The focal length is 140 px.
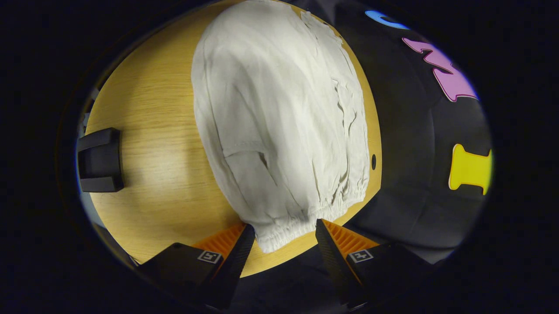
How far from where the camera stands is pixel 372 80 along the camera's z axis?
0.408 metres

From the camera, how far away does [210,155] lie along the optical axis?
110 mm

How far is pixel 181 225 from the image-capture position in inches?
3.66

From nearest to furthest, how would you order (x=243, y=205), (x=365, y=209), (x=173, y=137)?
(x=173, y=137) → (x=243, y=205) → (x=365, y=209)

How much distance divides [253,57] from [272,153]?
0.131 m

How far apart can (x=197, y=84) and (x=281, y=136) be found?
0.107 meters

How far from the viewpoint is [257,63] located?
4.81 inches

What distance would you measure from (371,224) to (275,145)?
563mm

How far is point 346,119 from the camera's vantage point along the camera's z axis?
0.246 m

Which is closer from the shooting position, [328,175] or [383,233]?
[328,175]

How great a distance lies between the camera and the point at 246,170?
0.128 metres

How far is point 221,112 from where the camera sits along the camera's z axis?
0.115 metres

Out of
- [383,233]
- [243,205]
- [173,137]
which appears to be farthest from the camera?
[383,233]

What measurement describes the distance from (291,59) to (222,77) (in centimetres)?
11.3

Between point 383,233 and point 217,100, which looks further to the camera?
point 383,233

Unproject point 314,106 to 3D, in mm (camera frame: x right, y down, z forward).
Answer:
(48, -86, 180)

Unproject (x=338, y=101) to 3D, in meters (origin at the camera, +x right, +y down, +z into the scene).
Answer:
(0.111, -0.128, 0.229)

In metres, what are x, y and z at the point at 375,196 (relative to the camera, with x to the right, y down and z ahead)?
(0.401, 0.174, 0.474)

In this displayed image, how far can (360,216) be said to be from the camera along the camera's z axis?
482mm

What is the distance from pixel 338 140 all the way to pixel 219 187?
0.193 meters

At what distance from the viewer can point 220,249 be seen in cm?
7.2

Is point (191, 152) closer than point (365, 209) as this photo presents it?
Yes

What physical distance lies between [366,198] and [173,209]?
43.9cm
